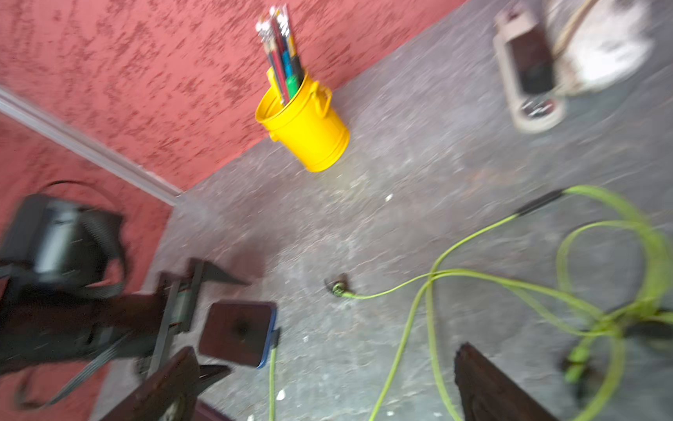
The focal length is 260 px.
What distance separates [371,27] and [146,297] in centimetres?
49.1

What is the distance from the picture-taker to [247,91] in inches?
21.45

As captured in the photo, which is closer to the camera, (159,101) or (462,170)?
(462,170)

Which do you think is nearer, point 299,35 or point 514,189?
point 514,189

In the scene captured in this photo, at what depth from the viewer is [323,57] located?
49.3 cm

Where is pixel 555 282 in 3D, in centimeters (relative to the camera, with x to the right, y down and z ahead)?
(16.0, 4.9, 20.3)

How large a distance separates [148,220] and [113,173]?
0.143 m

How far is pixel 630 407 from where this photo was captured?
15.8 cm

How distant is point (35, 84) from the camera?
528 mm

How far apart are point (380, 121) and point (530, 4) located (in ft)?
0.703

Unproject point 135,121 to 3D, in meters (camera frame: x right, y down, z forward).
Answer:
(-0.482, -0.197, 0.604)

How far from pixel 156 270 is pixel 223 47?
0.499 metres

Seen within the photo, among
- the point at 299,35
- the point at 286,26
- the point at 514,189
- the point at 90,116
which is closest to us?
the point at 514,189

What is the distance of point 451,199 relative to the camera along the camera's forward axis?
0.915ft

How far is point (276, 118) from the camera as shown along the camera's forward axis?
34.7cm

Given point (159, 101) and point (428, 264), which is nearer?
point (428, 264)

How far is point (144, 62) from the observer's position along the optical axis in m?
0.495

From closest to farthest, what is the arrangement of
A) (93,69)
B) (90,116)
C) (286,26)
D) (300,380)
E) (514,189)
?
(514,189)
(300,380)
(286,26)
(93,69)
(90,116)

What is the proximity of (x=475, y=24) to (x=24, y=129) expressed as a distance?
920 millimetres

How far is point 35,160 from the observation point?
21.97 inches

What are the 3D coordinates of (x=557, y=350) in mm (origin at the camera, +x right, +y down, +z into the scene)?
(148, 88, 185)

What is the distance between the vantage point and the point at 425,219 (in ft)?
0.935

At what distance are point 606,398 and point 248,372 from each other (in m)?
0.322
